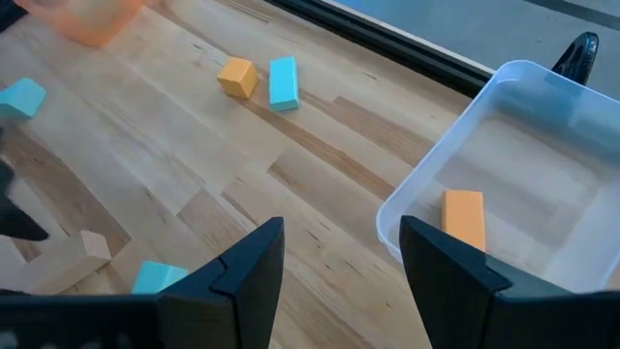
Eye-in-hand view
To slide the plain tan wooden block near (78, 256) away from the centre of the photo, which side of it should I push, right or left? Right.
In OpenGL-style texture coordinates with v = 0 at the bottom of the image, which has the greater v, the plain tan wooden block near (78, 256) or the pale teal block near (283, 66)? The pale teal block.
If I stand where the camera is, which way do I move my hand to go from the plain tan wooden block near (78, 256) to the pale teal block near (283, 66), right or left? Right.
